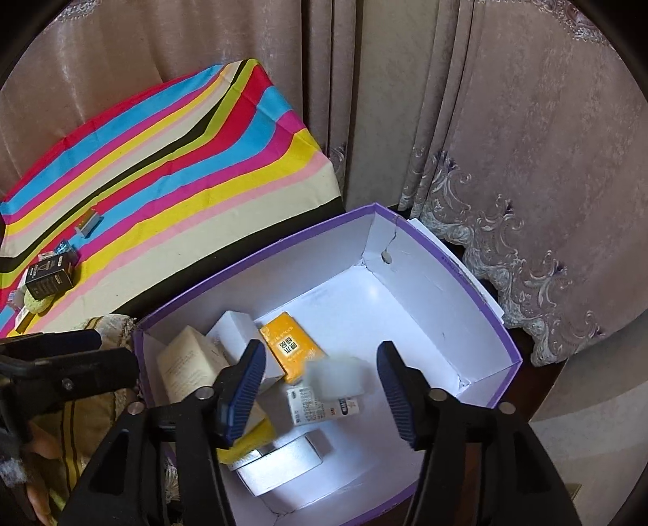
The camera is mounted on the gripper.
Relative to the camera, point 507,395 sits at a depth of 68 centimeters.
Point 128,394 appears at a camera distance of 14 centimeters.
Of point 127,268 and point 153,212, the lower depth value goes to point 127,268.
Comparing point 437,140 and point 267,344, the smaller distance from the camera belongs to point 267,344.
The camera is separated from point 465,211 by 81 centimeters.
The vector from point 465,211 to point 507,395 has a length of 73 centimeters.
